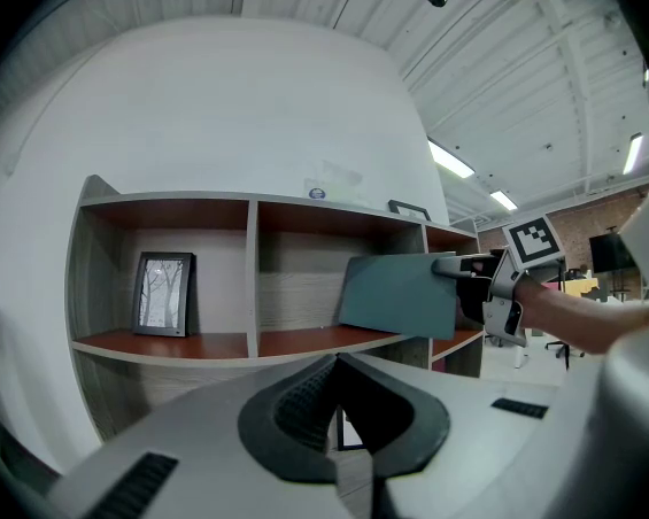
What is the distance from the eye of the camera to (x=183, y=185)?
0.30 m

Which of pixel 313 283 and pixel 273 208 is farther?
pixel 313 283

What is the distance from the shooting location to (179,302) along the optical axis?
25.3 cm

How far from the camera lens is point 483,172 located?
6.928ft

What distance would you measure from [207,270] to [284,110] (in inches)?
18.65

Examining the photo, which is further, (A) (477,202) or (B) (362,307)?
(A) (477,202)

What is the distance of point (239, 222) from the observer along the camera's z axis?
0.952 ft

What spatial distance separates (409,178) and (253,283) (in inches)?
22.82

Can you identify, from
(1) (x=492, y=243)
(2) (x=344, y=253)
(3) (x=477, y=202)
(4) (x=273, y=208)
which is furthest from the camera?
(1) (x=492, y=243)

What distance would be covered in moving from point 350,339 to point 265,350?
0.438ft

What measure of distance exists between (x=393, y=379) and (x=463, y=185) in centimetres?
380.4

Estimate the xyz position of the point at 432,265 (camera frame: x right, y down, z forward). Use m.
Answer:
(0.189, 0.010, 0.274)

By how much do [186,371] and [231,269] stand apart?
0.22 meters

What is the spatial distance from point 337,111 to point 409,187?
0.35 meters

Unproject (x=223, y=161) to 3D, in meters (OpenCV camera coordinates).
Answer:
(-0.231, -0.224, 0.339)

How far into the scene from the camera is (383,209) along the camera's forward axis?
1.505ft

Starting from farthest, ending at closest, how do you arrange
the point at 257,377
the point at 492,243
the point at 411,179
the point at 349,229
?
the point at 492,243, the point at 411,179, the point at 349,229, the point at 257,377

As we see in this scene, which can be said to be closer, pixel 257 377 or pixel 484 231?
pixel 257 377

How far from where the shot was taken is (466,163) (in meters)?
1.56

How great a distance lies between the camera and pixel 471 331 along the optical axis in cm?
37.7

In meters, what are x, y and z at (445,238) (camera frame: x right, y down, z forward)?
(0.322, -0.059, 0.406)

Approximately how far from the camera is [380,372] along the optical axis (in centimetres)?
7.6

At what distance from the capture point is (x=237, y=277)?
318mm
